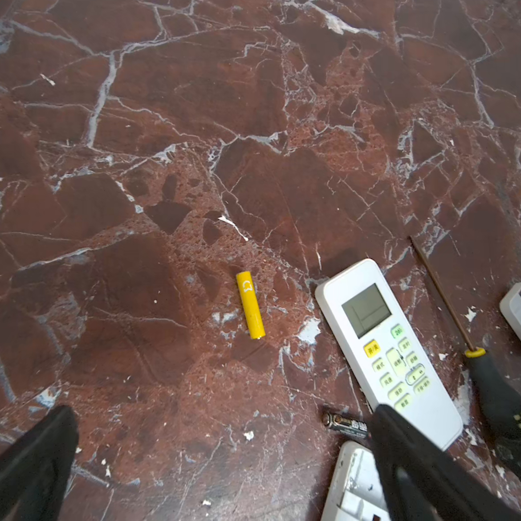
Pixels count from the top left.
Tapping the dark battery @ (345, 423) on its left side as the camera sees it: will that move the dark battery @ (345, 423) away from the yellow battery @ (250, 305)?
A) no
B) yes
B) yes
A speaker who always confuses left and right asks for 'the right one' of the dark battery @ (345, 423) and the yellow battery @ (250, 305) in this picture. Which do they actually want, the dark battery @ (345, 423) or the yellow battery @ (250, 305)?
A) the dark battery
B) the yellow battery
B) the yellow battery
